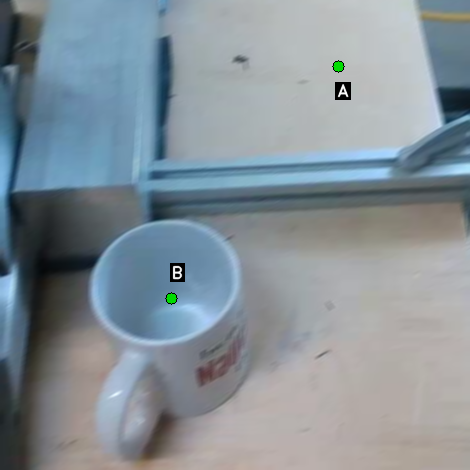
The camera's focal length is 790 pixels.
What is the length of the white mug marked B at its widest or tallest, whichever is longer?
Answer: 11.5 cm
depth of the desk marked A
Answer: 66.0 cm
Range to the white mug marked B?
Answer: 48.7 cm
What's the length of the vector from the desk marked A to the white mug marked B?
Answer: 27.8 cm
